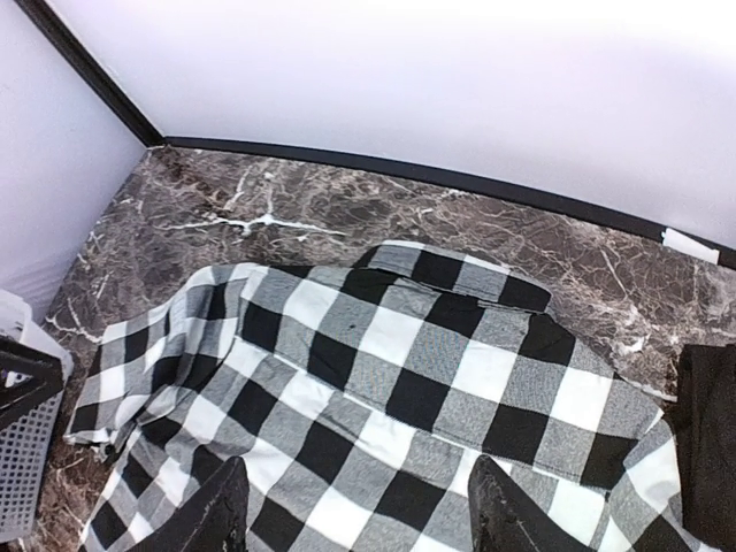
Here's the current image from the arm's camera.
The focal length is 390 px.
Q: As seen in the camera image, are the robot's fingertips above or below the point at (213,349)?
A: below
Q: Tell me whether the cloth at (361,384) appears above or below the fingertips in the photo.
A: above
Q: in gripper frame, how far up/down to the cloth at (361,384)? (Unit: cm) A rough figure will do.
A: down: 12
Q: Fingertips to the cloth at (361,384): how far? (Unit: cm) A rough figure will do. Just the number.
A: 21
